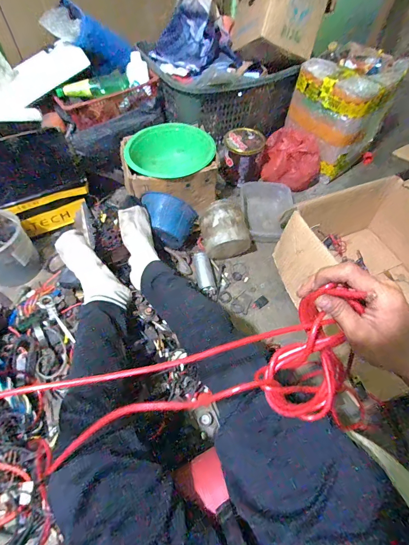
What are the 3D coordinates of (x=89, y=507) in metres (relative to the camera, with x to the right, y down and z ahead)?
(-0.139, 0.286, 0.363)

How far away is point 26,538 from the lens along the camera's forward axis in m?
0.574

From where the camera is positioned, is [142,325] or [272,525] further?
[142,325]

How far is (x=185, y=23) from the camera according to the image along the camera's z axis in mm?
1078

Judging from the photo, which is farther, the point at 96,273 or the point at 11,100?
the point at 11,100

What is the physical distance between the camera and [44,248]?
3.217 feet

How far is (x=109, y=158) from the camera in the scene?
1.002 m

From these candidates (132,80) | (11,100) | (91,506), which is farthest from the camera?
(132,80)

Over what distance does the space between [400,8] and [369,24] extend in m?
0.117

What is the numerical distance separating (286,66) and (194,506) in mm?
1215

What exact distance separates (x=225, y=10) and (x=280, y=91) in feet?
1.347

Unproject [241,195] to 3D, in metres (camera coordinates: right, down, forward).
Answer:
(0.128, -0.270, 1.045)

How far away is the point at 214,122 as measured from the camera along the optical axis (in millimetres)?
1051

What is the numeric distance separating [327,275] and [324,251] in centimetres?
46.8

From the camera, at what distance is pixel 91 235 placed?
3.156 ft

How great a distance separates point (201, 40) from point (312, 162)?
0.594 metres

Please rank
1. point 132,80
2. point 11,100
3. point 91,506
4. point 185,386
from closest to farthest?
point 91,506, point 185,386, point 11,100, point 132,80

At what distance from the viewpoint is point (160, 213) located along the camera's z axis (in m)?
0.852

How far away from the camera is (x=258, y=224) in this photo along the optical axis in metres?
1.031

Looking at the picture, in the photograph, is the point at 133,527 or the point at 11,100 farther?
the point at 11,100

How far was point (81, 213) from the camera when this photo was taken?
957 millimetres

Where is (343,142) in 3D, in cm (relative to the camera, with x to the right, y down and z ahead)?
(47.4, -44.3, 102.1)

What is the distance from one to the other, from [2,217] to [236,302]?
698 millimetres
